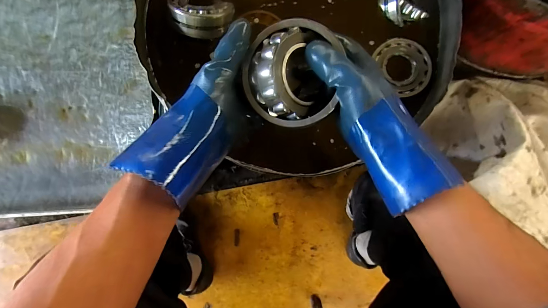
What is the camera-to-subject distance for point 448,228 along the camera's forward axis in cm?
26.0

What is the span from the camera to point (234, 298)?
79.2 cm

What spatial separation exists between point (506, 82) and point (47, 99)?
1.246m

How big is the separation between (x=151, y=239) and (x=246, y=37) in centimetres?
22.5

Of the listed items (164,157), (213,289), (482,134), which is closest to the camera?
(164,157)

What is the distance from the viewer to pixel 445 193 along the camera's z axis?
0.254 meters

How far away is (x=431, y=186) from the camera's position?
0.747 ft

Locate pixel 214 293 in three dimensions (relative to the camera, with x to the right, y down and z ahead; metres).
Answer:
(-0.180, 0.419, 0.791)

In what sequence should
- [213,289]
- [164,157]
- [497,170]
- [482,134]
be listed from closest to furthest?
[164,157], [497,170], [482,134], [213,289]

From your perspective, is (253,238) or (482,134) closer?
(482,134)

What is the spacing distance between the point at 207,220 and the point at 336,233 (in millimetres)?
397

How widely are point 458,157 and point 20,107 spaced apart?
118.6cm

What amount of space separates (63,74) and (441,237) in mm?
899

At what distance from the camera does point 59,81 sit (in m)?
0.700

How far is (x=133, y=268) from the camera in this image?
0.803 feet

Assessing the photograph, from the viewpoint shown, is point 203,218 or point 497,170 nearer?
point 497,170

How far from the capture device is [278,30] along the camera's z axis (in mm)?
287

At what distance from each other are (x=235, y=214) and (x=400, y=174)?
0.628m

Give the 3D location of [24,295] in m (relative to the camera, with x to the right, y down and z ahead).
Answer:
(-0.204, 0.115, 0.215)

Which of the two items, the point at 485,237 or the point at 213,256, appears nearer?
the point at 485,237

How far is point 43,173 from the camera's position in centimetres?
68.0

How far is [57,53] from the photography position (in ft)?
2.297

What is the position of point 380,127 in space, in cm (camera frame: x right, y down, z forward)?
(10.5, -2.6, 26.0)
